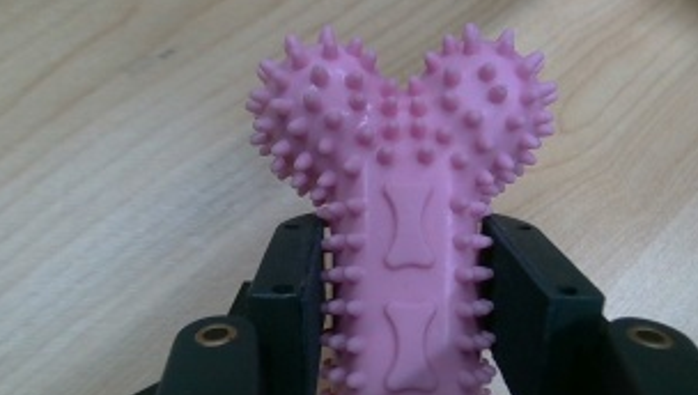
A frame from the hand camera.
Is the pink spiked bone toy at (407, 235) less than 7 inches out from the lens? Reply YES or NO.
YES.
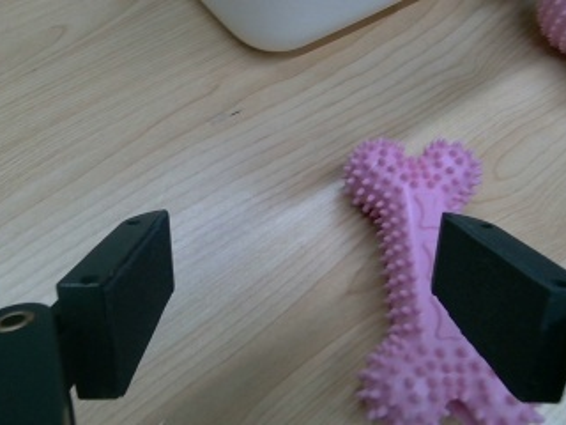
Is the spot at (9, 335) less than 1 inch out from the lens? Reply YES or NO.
NO.
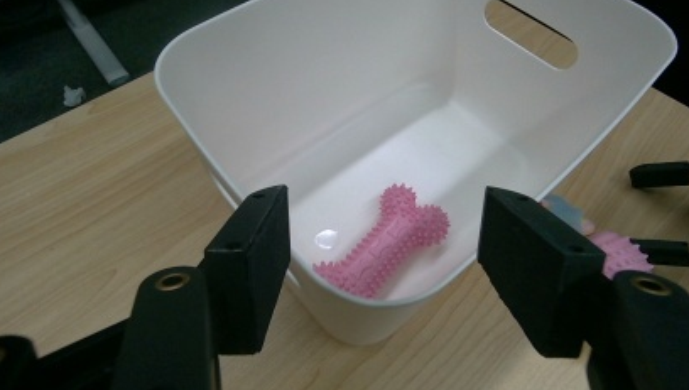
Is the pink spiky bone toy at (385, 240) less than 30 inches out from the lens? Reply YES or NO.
YES.
